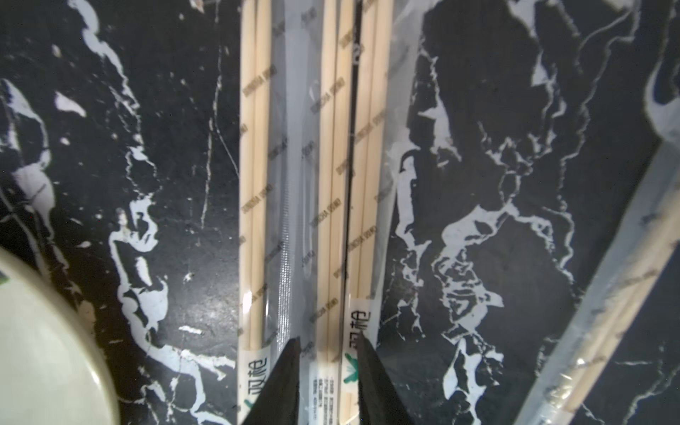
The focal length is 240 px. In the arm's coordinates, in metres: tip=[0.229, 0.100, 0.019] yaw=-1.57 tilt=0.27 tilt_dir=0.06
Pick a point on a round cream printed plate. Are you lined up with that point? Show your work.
Round cream printed plate: pixel (55, 377)
Spot straight below the gripper: (331, 340)
Error right in the picture ≈ -0.116 m
Error up in the picture ≈ -0.014 m
Picture right, in the arm's axes = (cos(yaw), sin(yaw)) = (cos(-1.57), sin(-1.57)) = (0.001, -1.000)
Picture up, in the arm's axes = (-sin(yaw), cos(yaw)) = (1.000, 0.001)
Move = error right × picture right + error up × picture up = -0.116 × (0.001, -1.000) + (-0.014) × (1.000, 0.001) = (-0.014, 0.116) m
Target = tip + move = (0.229, 0.100) + (-0.014, 0.116) = (0.215, 0.216) m
Distance to move = √((-0.014)² + 0.116²) = 0.117 m
Lined up (within 0.02 m)? 0.117 ≥ 0.02, so no
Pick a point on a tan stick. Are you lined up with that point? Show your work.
Tan stick: pixel (263, 33)
Spot straight below the gripper: (331, 340)
Error right in the picture ≈ -0.023 m
Error up in the picture ≈ 0.107 m
Picture right, in the arm's axes = (cos(yaw), sin(yaw)) = (cos(-1.57), sin(-1.57)) = (0.001, -1.000)
Picture up, in the arm's axes = (-sin(yaw), cos(yaw)) = (1.000, 0.001)
Move = error right × picture right + error up × picture up = -0.023 × (0.001, -1.000) + 0.107 × (1.000, 0.001) = (0.107, 0.023) m
Target = tip + move = (0.229, 0.100) + (0.107, 0.023) = (0.336, 0.123) m
Distance to move = √(0.107² + 0.023²) = 0.109 m
Lined up (within 0.02 m)? 0.109 ≥ 0.02, so no
